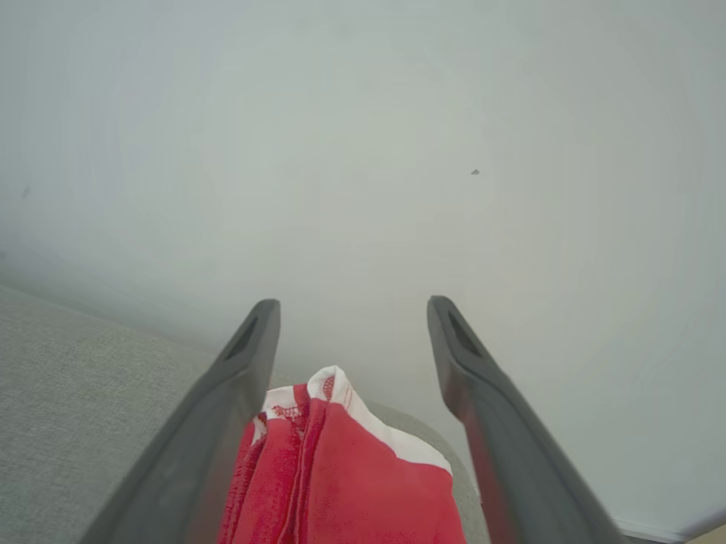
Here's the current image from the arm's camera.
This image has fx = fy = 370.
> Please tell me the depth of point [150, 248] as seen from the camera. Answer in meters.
0.399 m
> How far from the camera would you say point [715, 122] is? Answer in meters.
0.329 m
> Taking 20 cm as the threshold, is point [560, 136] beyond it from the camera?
Yep
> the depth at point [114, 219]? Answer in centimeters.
38.5 cm
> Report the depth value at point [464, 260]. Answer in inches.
15.8 in
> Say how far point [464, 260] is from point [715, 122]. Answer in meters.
0.252 m
